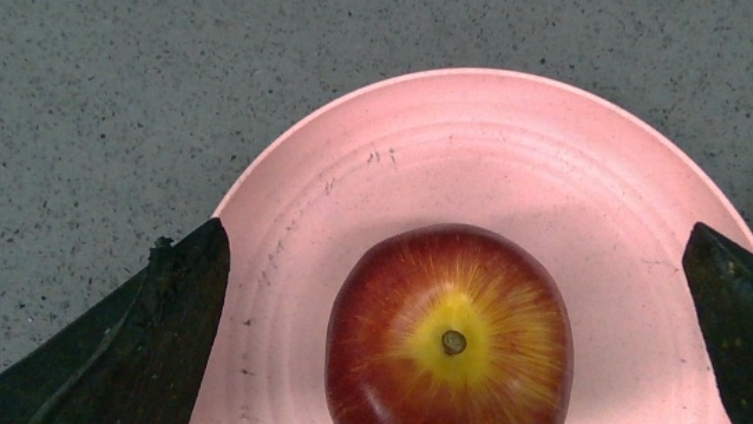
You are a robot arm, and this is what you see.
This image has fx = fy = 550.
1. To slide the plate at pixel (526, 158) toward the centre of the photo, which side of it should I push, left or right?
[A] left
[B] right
B
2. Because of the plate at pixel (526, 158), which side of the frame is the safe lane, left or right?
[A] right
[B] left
B
